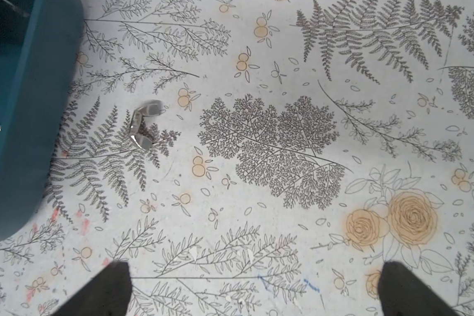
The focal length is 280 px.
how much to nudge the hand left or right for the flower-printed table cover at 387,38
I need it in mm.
Looks like 121 mm right.

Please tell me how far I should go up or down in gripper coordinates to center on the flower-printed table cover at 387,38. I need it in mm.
Go 34 mm up.

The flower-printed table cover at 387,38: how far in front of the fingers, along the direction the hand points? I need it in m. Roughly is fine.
Still 0.20 m.

